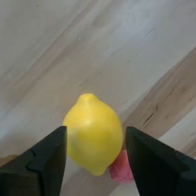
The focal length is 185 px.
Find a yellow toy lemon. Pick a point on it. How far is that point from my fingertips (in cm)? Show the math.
Where the fingertips would meet: at (100, 136), depth ~ 11.0 cm
Yellow toy lemon: at (93, 133), depth ~ 12.2 cm
Ahead = object depth - fingertip depth = 12.2 - 11.0 = 1.2 cm
Right of the fingertips ~ -0.3 cm
Down from the fingertips ~ 0.1 cm
Straight-line distance = sqrt(ahead**2 + right**2 + down**2) = sqrt(1.2**2 + (-0.3)**2 + 0.1**2) = 1.2 cm
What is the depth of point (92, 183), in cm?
17.0
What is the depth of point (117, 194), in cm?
17.7
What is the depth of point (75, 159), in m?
0.13
